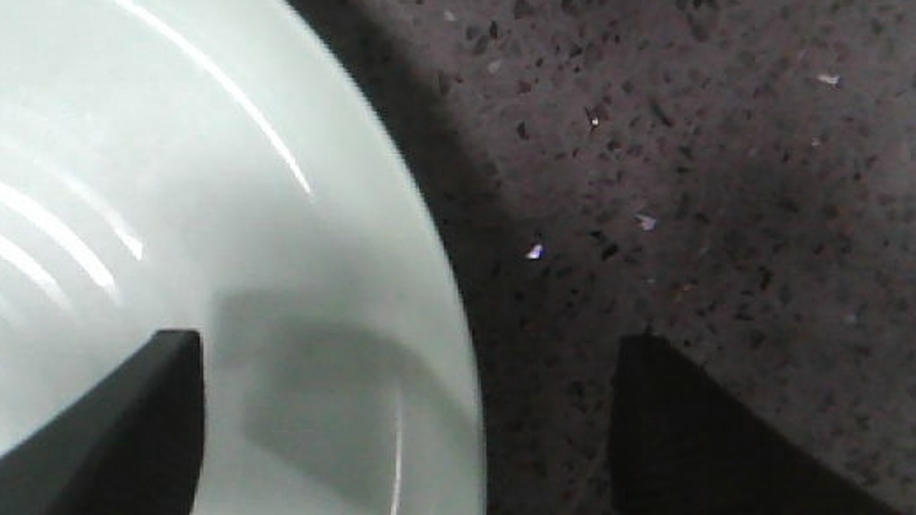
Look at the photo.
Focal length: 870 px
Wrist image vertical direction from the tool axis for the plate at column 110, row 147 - Up
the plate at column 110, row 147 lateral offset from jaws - Left by 1.8 inches
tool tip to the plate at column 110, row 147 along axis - 0.8 inches
